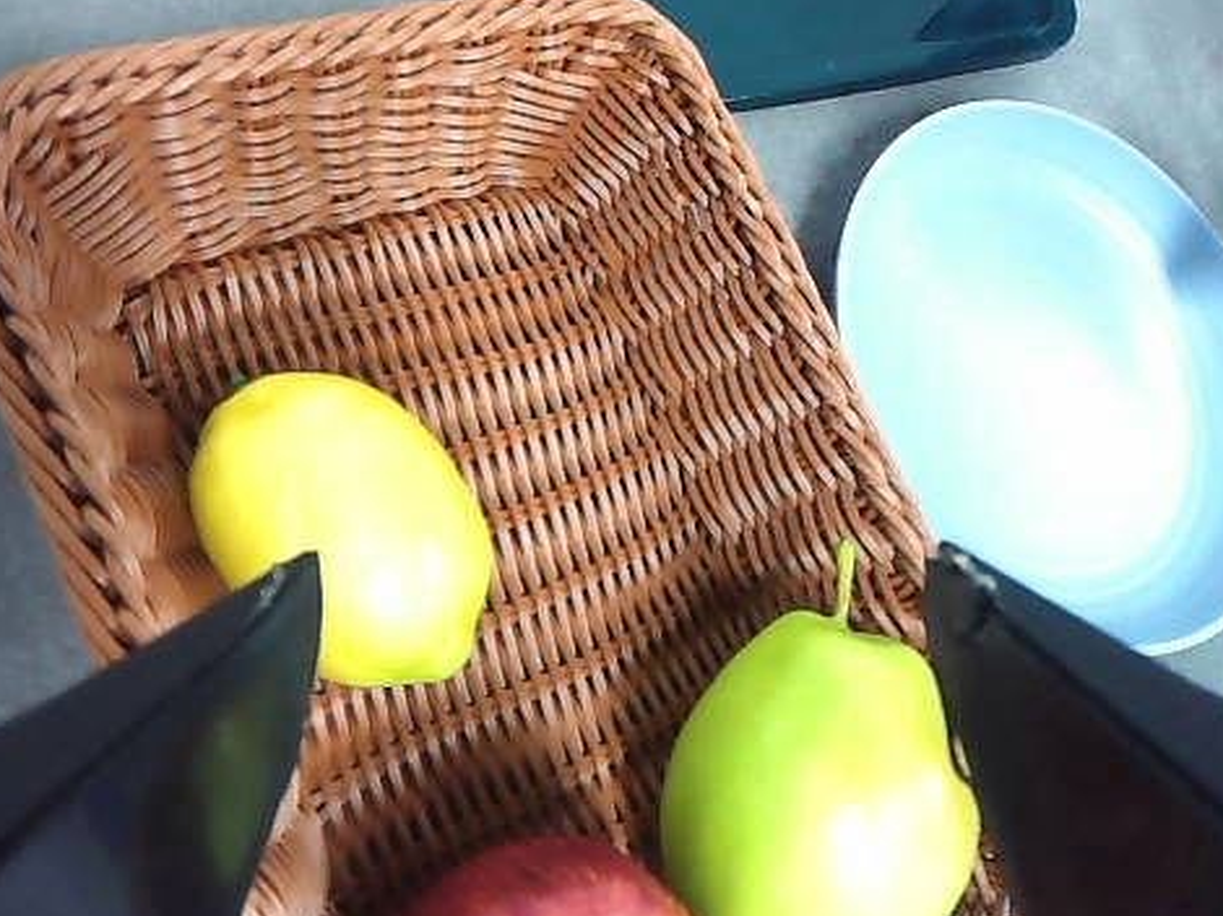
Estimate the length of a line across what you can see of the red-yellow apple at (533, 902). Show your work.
True span ≈ 5.6 cm
Endpoints: (412, 902), (680, 902)
Span in the image = 680 - 412 = 268 px
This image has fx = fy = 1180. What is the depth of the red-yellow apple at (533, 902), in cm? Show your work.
Distance = focal length · true span / span in the image = 1180 · 5.6 / 268 = 24.7 cm
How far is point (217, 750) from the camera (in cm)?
10.2
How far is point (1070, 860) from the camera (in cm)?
10.0
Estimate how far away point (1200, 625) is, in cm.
40.5
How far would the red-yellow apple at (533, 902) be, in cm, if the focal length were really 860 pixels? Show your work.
Distance = focal length · true span / span in the image = 860 · 5.6 / 268 = 18.0 cm
